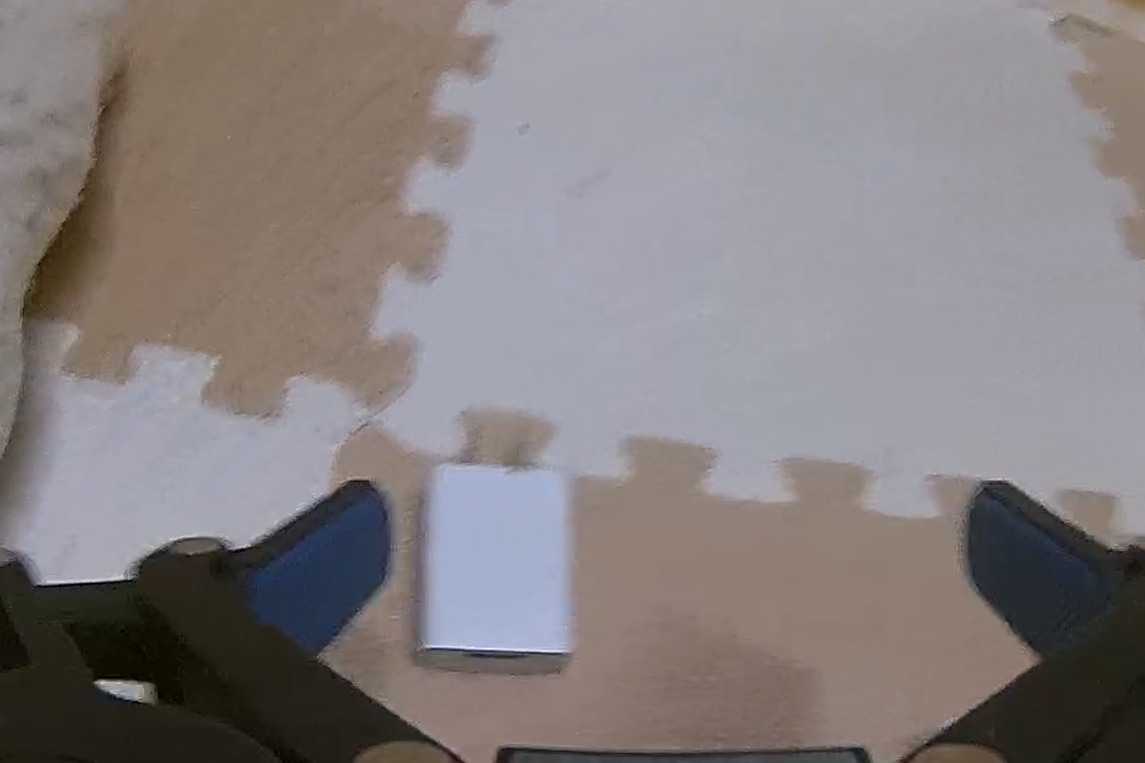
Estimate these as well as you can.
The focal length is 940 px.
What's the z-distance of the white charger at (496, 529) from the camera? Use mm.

Approximately 215 millimeters.

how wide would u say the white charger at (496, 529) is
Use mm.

Roughly 36 millimeters.

